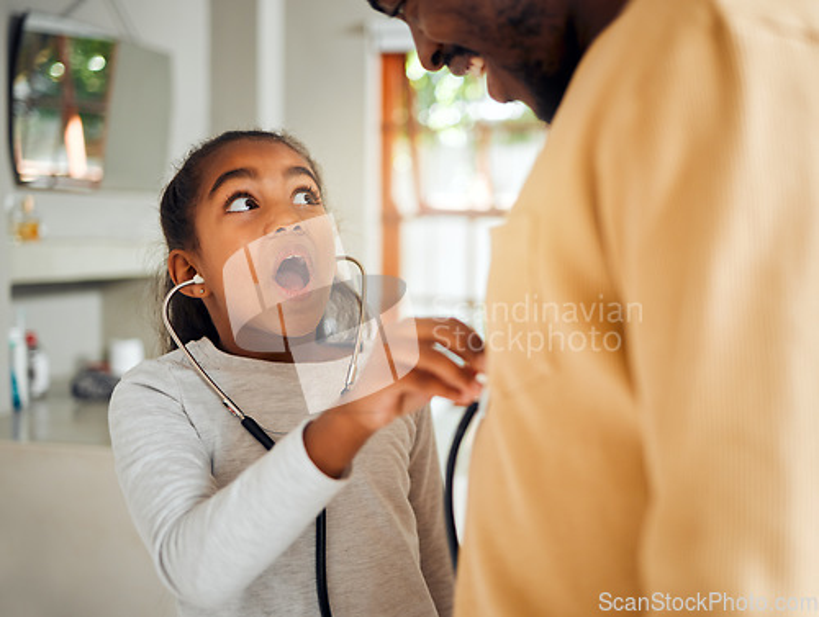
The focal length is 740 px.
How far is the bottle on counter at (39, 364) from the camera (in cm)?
212.7
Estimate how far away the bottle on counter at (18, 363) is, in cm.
200.8
